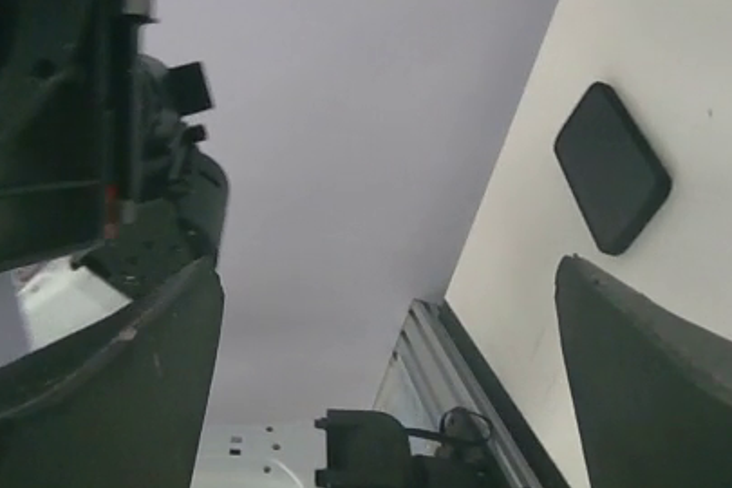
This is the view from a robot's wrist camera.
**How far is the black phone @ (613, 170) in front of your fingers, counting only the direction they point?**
26.1 cm.

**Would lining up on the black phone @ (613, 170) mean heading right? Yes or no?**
Yes.

